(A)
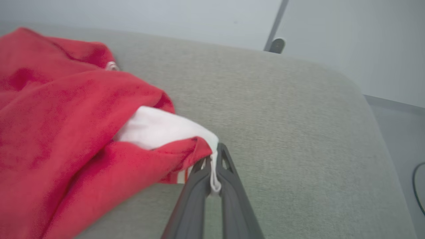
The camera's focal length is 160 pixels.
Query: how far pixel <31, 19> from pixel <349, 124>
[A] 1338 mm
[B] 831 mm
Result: B
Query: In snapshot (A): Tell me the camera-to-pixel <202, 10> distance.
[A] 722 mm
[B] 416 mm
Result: B
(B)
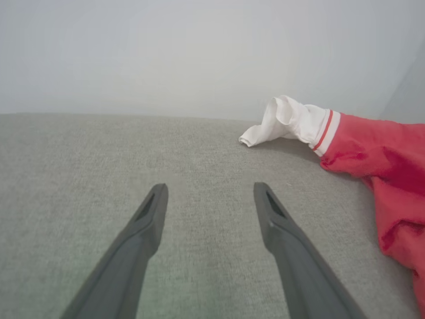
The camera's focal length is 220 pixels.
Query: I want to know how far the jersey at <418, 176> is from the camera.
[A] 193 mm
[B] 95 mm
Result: A
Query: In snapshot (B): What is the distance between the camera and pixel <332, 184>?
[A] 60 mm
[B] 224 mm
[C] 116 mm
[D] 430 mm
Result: B
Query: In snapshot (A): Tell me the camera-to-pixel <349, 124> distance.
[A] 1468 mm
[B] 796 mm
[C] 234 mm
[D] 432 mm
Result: C
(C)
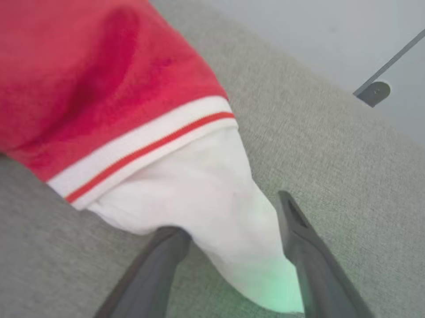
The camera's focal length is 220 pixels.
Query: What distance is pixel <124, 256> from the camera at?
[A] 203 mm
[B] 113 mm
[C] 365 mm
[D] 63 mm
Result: B
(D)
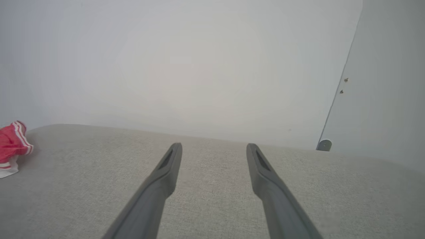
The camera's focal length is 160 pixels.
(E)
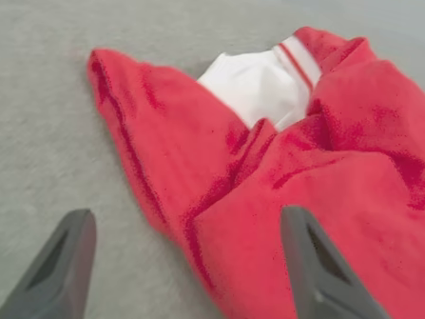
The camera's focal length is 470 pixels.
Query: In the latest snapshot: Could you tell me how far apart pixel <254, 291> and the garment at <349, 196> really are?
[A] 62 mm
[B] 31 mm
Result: A
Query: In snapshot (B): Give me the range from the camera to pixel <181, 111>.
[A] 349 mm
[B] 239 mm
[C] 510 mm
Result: C
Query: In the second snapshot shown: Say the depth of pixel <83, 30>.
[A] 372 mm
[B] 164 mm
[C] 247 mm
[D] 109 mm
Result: A
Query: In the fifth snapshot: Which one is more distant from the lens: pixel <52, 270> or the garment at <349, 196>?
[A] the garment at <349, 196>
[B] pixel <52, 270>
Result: A
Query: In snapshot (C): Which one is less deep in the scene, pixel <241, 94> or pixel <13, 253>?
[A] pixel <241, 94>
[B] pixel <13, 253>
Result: B
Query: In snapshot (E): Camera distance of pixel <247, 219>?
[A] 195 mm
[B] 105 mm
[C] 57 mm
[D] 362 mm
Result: A
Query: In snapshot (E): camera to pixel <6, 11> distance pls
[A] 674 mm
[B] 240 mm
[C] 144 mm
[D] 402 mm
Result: B
